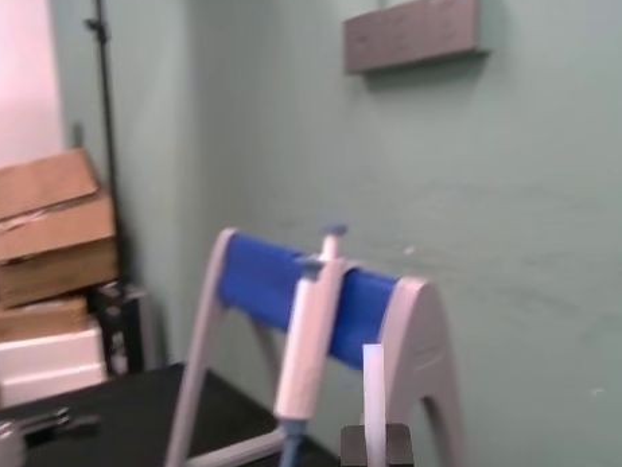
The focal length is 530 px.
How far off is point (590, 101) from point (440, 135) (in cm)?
22.4

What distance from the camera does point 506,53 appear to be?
68.5 cm

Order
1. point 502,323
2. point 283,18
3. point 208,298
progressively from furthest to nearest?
point 283,18 > point 502,323 > point 208,298

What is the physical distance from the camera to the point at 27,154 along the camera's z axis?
248.4 centimetres

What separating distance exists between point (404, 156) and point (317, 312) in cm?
52.2

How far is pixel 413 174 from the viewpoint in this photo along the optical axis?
0.837 m

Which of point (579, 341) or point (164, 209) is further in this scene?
point (164, 209)

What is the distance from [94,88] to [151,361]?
3.514ft

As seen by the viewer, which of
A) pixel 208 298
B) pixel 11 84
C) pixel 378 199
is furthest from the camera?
pixel 11 84

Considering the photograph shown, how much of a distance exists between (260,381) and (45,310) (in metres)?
0.836

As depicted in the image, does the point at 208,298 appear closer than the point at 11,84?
Yes

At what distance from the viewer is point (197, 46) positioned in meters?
1.363

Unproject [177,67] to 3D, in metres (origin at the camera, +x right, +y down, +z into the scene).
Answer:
(-0.361, -0.449, 1.472)

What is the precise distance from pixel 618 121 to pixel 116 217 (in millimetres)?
1014

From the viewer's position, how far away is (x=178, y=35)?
144.0 centimetres

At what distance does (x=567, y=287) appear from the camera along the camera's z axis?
25.62 inches

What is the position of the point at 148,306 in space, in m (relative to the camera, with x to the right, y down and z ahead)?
(-0.533, 0.241, 1.776)

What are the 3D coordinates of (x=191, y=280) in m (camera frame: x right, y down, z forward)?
(-0.347, 0.139, 1.575)

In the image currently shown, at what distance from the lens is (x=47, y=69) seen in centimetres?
247.4

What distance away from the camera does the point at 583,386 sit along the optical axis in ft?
2.123

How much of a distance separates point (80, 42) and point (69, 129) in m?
0.446

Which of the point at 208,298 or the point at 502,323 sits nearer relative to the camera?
the point at 208,298

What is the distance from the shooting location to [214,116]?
1.337 meters
